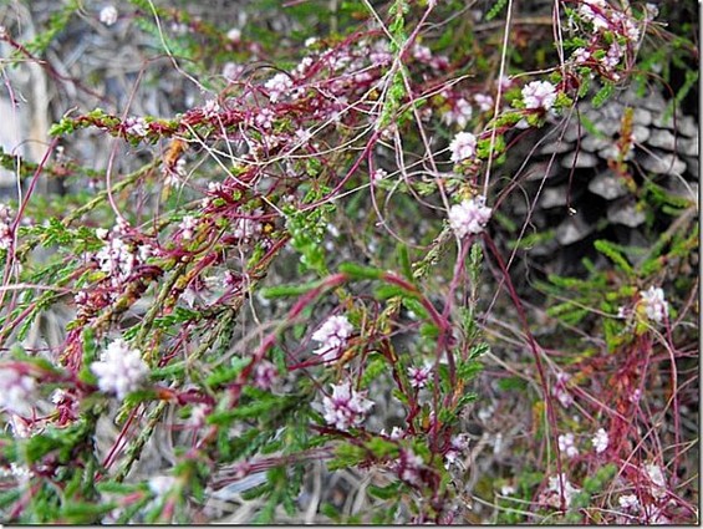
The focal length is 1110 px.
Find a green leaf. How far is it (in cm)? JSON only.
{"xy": [361, 271], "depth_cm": 17.5}
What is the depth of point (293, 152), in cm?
22.0
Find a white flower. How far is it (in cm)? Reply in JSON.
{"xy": [120, 369], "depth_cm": 17.1}
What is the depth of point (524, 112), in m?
0.21
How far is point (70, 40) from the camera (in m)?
0.35
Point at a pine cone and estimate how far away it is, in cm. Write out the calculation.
Location: (597, 176)
Edges: (525, 233), (692, 116)
Apparent span = √((692 − 525)² + (233 − 116)²) = 204 px
Physical span ≈ 5.0 cm
Distance = focal length × physical span / apparent span = 1110 × 5.0 / 204 = 27.2 cm
